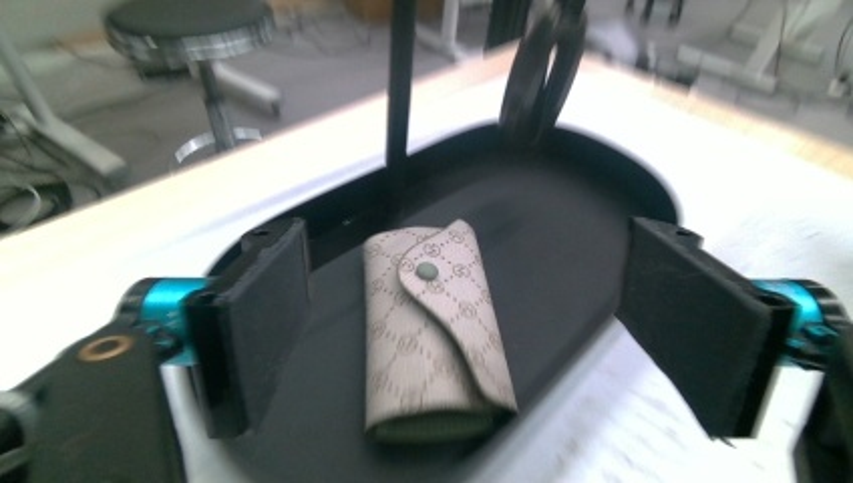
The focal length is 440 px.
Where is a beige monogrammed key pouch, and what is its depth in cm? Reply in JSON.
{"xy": [439, 385], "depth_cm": 17.0}
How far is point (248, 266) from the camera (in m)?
0.08
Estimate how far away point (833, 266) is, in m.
0.28
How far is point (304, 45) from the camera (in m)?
2.12
